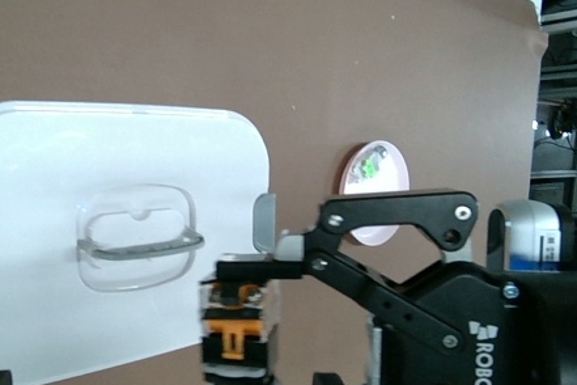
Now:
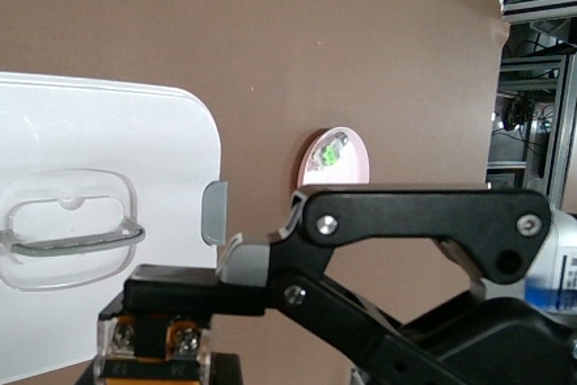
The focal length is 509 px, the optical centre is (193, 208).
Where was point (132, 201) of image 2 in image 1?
[192, 212]
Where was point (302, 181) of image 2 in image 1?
[343, 192]
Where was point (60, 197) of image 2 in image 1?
[131, 209]
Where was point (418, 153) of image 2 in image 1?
[457, 164]
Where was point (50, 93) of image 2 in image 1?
[122, 119]
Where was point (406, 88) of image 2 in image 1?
[443, 101]
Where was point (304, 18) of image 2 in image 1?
[341, 40]
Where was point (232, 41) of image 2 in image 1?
[274, 64]
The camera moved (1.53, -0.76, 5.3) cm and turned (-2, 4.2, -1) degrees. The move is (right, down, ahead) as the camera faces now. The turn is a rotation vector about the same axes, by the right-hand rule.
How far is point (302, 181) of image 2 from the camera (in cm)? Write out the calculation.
Match in image 1: (343, 192)
Lens distortion: small
Corrected for the turn = (343, 192) rotated by (2, -4.2, 1) degrees = (304, 177)
Parallax in y = 177 - 181 = -4 px, too small to triangulate
Estimated depth ≈ 80.7 cm
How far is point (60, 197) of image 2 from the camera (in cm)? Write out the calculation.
Match in image 1: (131, 209)
Lens distortion: small
Corrected for the turn = (131, 209) rotated by (2, -4.2, 1) degrees = (93, 190)
Parallax in x = 93 - 60 = 33 px
Pixels from centre = 93 - 193 = -100 px
Depth = (focal length · move right - pixels from centre · move ahead) / parallax = (509 · 1.53 - (-100) · 5.3) / 33 = (778.77 - (-530)) / 33 = 1308.77 / 33 = 39.7 cm
